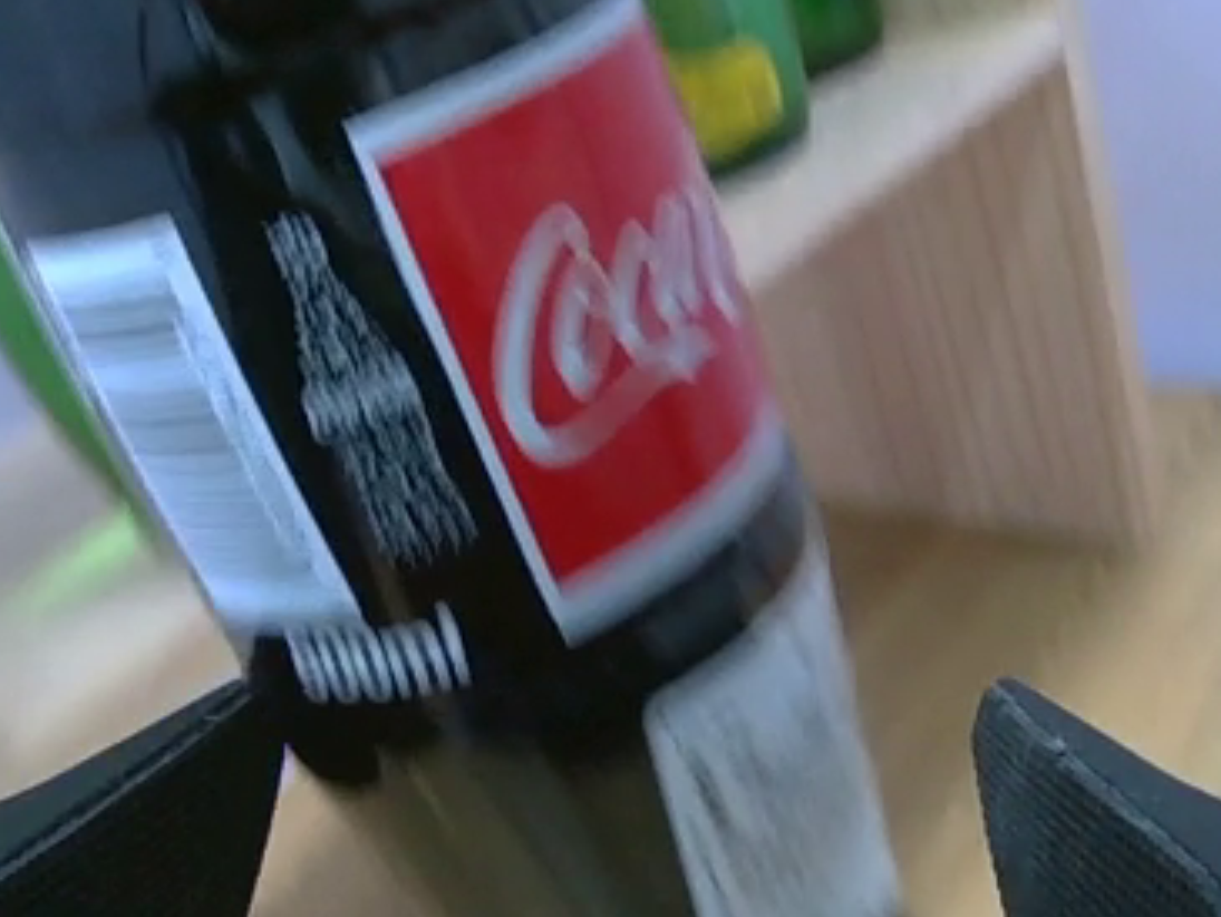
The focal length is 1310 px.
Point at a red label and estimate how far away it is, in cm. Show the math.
Location: (540, 185)
Edge pixels: (488, 65), (702, 552)
Span in the image = sqrt((702 - 488)^2 + (552 - 65)^2) = 532 px
Actual span: about 4.4 cm
Distance from the camera = focal length * actual span / span in the image = 1310 * 4.4 / 532 = 10.8 cm
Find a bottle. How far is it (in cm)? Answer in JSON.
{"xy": [279, 18], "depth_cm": 9.4}
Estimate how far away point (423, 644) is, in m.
0.112
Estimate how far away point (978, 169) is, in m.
0.468
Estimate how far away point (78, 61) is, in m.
0.096
